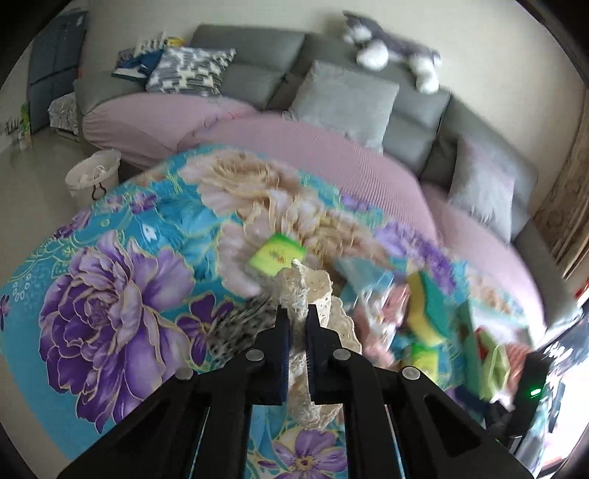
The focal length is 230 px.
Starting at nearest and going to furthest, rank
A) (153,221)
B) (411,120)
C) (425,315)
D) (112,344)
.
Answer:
(112,344), (425,315), (153,221), (411,120)

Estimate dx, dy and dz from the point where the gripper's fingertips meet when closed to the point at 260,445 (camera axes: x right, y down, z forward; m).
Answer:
(-0.028, 0.125, 0.006)

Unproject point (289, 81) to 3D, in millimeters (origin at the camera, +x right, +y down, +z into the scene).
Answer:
(-17, -828, 862)

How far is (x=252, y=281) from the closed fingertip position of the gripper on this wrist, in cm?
12.6

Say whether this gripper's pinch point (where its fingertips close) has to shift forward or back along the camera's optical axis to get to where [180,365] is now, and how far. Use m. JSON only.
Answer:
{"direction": "forward", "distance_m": 0.033}

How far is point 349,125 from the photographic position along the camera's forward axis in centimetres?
73.2

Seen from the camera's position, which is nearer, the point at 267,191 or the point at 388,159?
the point at 267,191

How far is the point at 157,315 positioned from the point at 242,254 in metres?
0.122

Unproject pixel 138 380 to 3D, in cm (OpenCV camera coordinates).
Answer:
(-13.3, 11.0, 13.8)

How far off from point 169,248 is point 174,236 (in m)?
0.019

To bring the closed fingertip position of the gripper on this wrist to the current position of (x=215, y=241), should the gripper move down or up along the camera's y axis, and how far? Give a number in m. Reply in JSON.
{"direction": "up", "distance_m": 0.050}

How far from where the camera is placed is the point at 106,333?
5.85 inches

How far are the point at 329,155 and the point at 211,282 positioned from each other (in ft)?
1.636

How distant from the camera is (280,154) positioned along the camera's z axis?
50.7cm

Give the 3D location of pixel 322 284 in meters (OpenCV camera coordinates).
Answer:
(0.016, 0.017, 0.125)

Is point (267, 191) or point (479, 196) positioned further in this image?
point (479, 196)

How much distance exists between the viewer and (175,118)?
0.586 meters

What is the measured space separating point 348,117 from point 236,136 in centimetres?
45.8

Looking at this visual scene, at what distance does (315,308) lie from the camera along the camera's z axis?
0.115 metres

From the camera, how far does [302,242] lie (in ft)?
1.008

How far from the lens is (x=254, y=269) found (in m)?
0.240

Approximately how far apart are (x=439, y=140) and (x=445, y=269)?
0.824 metres

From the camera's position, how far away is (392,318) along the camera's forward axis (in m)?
0.226

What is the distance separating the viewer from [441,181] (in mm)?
841

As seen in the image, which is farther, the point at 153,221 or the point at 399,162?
the point at 399,162

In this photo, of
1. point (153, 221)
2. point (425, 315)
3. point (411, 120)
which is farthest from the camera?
point (411, 120)

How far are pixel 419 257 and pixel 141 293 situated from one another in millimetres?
437
